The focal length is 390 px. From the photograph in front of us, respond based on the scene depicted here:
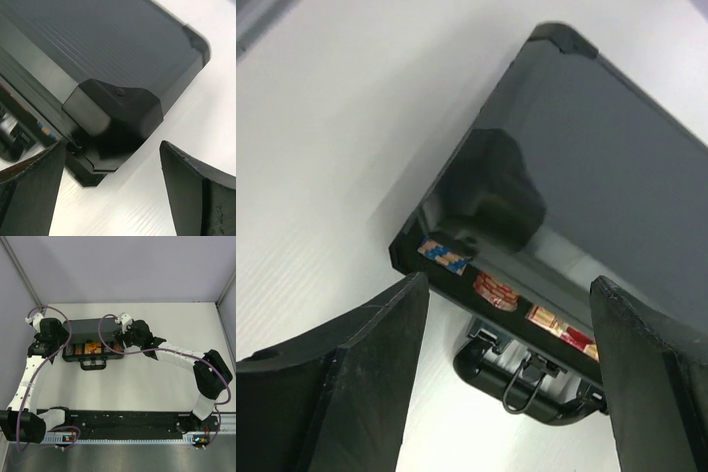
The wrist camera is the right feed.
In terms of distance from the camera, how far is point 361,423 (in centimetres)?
8.8

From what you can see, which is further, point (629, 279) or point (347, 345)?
point (629, 279)

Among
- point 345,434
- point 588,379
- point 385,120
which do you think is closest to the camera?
point 345,434

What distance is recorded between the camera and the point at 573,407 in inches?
13.79

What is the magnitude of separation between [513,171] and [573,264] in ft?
0.252

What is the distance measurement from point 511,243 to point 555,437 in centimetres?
23.6

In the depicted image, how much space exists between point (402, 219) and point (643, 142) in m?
0.218

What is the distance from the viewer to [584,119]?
28.9 cm

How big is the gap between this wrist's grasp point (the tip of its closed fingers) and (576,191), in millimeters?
145

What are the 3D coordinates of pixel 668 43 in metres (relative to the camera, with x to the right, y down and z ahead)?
(0.228, -0.224, 0.425)

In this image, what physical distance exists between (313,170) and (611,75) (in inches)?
10.46

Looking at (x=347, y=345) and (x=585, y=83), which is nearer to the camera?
(x=347, y=345)

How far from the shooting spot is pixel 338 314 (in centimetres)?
33.5

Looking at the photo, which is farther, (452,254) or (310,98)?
(310,98)

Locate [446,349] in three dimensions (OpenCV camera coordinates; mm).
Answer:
(-23, 104, 354)

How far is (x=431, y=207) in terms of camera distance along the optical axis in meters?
0.267

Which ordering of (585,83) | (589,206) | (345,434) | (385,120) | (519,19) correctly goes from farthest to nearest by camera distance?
(519,19), (385,120), (585,83), (589,206), (345,434)

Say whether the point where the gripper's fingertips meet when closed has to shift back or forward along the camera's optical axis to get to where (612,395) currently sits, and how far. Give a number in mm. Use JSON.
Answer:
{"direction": "back", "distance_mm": 36}

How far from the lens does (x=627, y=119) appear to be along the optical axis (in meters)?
0.310

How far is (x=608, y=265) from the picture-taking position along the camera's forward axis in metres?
0.268

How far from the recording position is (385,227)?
0.347 m

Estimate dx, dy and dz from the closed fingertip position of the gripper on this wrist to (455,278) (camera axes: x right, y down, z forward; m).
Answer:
(-0.027, 0.014, 0.156)

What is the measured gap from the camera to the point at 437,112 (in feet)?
1.185

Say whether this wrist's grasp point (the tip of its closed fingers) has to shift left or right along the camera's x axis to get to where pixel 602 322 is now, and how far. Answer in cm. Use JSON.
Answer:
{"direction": "right", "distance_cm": 3.0}

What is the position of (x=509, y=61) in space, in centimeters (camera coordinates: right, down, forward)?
(3.7, -17.3, 37.8)

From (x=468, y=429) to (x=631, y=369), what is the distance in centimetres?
30.1

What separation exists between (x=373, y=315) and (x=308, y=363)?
0.112ft
